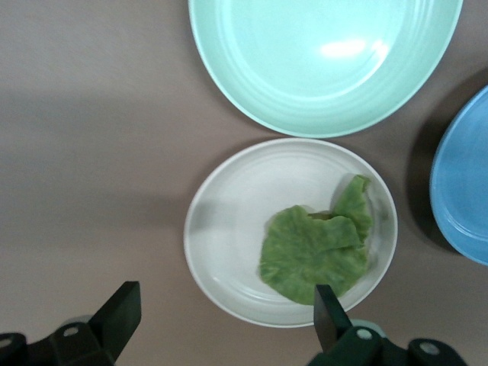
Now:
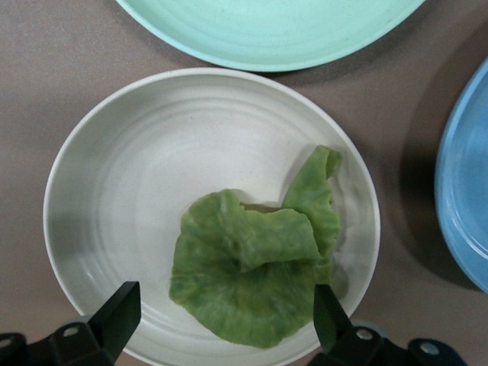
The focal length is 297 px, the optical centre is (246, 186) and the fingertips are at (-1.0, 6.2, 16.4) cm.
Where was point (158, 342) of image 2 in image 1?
[252, 308]
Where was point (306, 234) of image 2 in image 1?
[351, 230]
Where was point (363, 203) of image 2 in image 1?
[385, 207]
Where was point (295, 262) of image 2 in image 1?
[343, 248]
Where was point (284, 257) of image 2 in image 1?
[337, 246]
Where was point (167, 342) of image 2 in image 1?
[258, 308]
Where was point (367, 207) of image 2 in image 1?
[388, 210]
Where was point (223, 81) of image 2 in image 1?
[296, 143]
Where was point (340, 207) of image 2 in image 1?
[370, 210]
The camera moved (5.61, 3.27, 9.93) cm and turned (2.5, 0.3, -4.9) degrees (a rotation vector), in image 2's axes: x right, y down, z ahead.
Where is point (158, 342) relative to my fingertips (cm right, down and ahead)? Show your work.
In image 1: (252, 308)
Lens distortion: small
Corrected for the turn = (252, 308) rotated by (-2.5, -0.3, 4.9) degrees = (239, 323)
Shift in x = 239 - 158 = 81 px
Pixels from centre = 239 - 246 = -7 px
Depth = (focal length * move right - pixels from centre * move ahead) / shift = (297 * 5.61 - (-7) * 9.93) / 81 = (1666.17 - (-69.51)) / 81 = 1735.68 / 81 = 21.4 cm
Right of the camera ~ -6.5 cm
Down from the camera ~ 11.4 cm
From the fingertips = (right, down, depth) - fingertips = (-6.5, 11.4, 21.4) - (-1.0, 6.2, 16.4) = (-5.5, 5.2, 5.0) cm
Is that point where the fingertips would close? no
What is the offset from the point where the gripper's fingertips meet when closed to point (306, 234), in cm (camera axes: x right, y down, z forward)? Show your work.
In image 1: (351, 230)
Lens distortion: small
Corrected for the turn = (351, 230) rotated by (-2.5, -0.3, 4.9) degrees = (345, 252)
Shift in x = 345 - 306 = 39 px
Pixels from centre = 345 - 246 = 99 px
Depth = (focal length * move right - pixels from centre * move ahead) / shift = (297 * 5.61 - 99 * 9.93) / 39 = (1666.17 - 983.07) / 39 = 683.1 / 39 = 17.5 cm
Right of the camera = (x - centre x) * depth / focal length = (306 - 246) * 17.5 / 297 = 3.5 cm
Down from the camera = (y - centre y) * depth / focal length = (234 - 186) * 17.5 / 297 = 2.8 cm
From the fingertips = (right, down, depth) - fingertips = (3.5, 2.8, 17.5) - (-1.0, 6.2, 16.4) = (4.5, -3.4, 1.1) cm
Is that point where the fingertips would close? no
